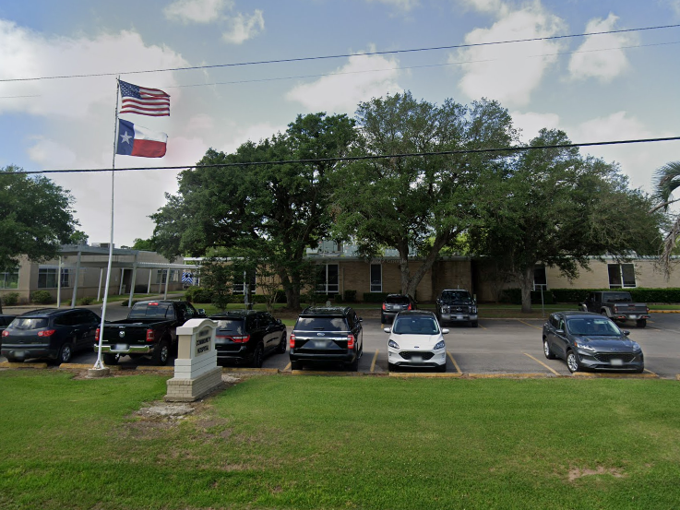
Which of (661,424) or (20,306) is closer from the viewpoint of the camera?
(661,424)

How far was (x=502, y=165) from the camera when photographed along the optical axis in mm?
26734

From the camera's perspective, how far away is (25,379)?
9.62 metres

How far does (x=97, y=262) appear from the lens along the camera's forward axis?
36375 millimetres

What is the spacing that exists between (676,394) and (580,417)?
290 centimetres

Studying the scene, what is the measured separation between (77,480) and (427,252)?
3010 centimetres

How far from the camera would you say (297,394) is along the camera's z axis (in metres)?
7.98

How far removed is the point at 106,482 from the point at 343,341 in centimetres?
675

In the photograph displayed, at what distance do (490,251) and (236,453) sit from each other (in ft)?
94.2

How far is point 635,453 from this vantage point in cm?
516

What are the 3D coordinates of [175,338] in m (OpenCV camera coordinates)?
(-5.21, 2.67, 13.52)

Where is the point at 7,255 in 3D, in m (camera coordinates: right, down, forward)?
(-16.93, 0.05, 21.70)

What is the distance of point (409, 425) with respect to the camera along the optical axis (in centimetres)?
609

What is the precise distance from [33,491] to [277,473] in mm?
2474

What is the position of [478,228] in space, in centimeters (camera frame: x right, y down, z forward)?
(888, -172, 2731)

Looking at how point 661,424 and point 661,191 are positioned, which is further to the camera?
point 661,191

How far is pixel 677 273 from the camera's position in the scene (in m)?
39.8

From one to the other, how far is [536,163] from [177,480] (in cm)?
2674

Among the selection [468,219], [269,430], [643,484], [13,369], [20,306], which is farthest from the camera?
[20,306]

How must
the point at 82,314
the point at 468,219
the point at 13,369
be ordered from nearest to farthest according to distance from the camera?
the point at 13,369, the point at 82,314, the point at 468,219

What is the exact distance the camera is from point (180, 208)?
28.6 metres

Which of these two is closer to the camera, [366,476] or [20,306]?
[366,476]

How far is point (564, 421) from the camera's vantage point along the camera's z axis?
6281 mm
